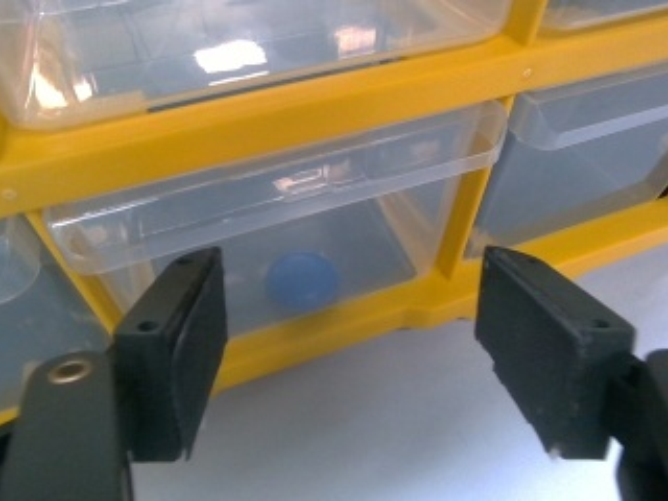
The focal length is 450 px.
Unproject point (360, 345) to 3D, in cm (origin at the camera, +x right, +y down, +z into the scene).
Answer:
(1.1, 4.0, 19.3)

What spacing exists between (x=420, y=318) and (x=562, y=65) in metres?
0.10

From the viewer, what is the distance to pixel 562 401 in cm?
7.6

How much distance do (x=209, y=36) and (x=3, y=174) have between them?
0.05 metres

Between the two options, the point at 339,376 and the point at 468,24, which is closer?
the point at 468,24

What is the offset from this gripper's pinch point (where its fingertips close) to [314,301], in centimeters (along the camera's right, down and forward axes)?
(-1.1, 1.2, 5.5)

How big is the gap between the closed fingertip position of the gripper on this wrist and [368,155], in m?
0.03

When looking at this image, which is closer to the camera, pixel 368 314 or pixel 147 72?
pixel 147 72

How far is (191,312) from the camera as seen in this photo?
3.08 inches

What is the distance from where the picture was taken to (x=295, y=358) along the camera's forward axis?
0.17 metres

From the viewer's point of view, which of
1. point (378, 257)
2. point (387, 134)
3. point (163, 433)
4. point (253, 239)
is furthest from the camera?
point (378, 257)

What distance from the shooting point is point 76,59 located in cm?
8.8

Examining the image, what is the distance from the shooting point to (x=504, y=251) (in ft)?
0.33

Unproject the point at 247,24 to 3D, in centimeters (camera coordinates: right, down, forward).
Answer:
(-1.9, -4.9, 9.6)

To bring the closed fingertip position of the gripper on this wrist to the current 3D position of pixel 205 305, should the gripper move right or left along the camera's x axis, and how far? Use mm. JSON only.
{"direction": "left", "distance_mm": 28}

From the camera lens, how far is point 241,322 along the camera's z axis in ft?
0.53

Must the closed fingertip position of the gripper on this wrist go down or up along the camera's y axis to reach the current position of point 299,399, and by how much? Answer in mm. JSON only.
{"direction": "down", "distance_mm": 51}

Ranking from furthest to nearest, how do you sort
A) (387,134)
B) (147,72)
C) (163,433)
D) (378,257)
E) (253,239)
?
(378,257) → (253,239) → (387,134) → (147,72) → (163,433)

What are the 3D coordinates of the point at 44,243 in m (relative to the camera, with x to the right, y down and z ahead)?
(-0.065, -0.002, 0.098)

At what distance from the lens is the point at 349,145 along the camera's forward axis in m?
0.11

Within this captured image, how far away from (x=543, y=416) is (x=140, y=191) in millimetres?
92

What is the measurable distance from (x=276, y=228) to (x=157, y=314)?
0.220 ft

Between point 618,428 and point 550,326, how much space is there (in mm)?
17

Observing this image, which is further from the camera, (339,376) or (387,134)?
(339,376)

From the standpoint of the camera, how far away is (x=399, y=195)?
0.15 metres

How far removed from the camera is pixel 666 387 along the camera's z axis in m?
0.06

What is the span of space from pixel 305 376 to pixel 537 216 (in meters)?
0.12
